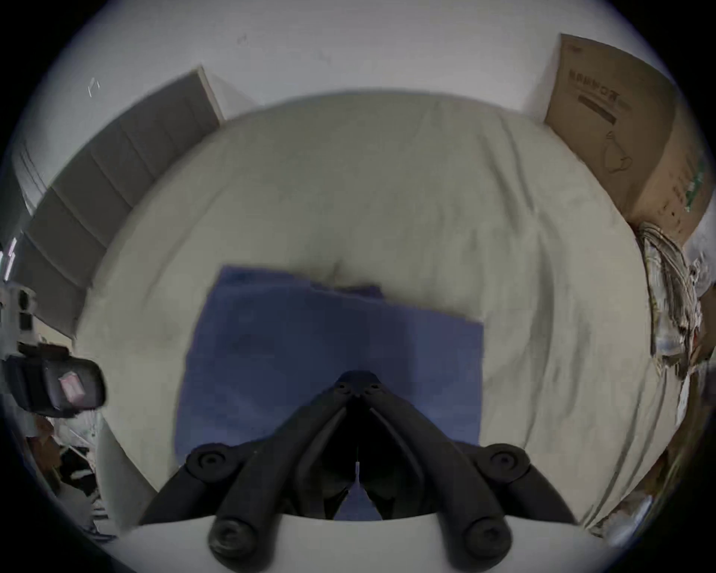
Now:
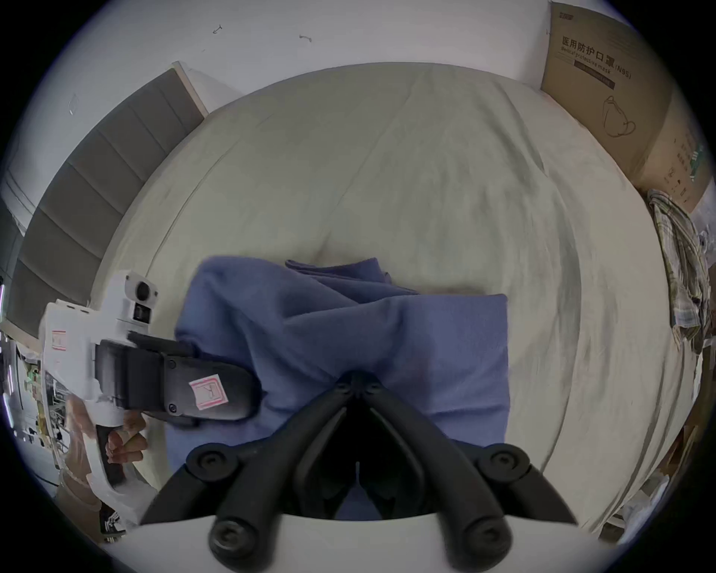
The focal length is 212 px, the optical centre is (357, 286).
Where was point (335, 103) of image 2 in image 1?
[350, 129]
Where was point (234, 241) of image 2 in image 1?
[250, 252]
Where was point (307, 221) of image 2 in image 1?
[318, 243]
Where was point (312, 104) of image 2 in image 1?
[328, 126]
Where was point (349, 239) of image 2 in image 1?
[355, 264]
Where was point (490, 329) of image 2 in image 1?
[465, 349]
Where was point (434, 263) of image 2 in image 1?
[424, 291]
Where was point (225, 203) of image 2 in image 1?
[243, 215]
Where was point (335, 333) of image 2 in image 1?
[338, 342]
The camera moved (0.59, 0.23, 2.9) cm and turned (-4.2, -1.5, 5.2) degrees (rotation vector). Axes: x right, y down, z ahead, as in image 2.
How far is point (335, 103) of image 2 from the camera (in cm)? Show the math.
Same point in image 1: (350, 129)
Lens distortion: too large to triangulate
Depth ≈ 28.9 cm
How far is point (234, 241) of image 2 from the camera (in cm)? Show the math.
Same point in image 1: (250, 252)
Lens distortion: too large to triangulate
Depth ≈ 18.3 cm
